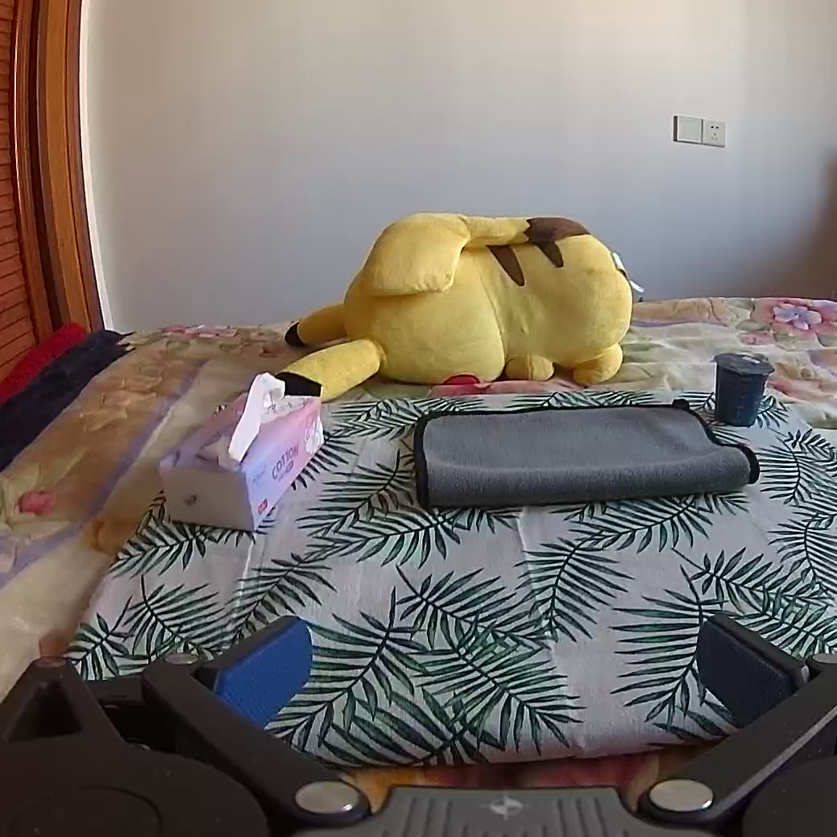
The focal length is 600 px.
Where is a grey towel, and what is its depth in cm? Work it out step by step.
Position in the image: (576, 458)
Opposite edges: (416, 462), (746, 448)
Size in pixels = √((746 - 416)² + (462 - 448)²) = 330 px
True size ≈ 27.0 cm
Distance from the camera = focal length × true size / size in pixels = 600 × 27.0 / 330 = 49.1 cm
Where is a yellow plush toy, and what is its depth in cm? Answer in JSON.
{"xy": [495, 304], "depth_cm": 69.9}
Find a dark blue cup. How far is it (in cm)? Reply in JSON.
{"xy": [741, 390], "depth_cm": 56.7}
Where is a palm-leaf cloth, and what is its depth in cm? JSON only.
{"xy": [503, 594], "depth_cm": 35.7}
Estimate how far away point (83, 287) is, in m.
1.353
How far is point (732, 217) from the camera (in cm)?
155.9
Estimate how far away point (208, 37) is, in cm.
115.1
